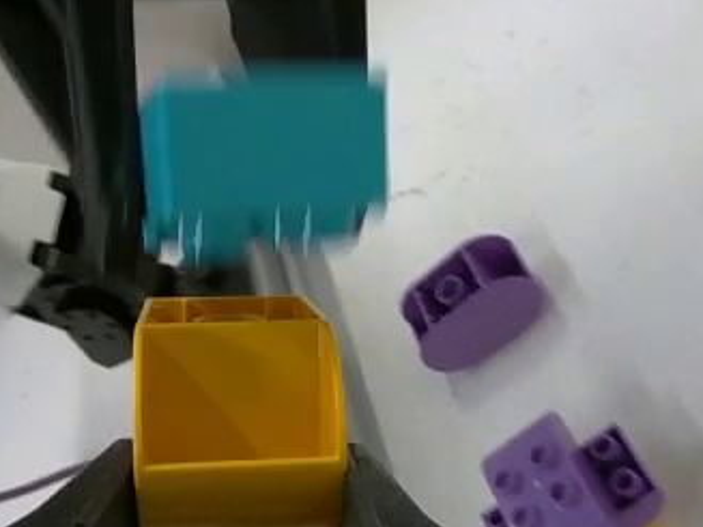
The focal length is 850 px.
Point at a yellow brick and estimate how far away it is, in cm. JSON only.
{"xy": [237, 396], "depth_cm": 13.5}
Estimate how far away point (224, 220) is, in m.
0.118
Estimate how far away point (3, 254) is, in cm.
43.3
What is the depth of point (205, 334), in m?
0.136
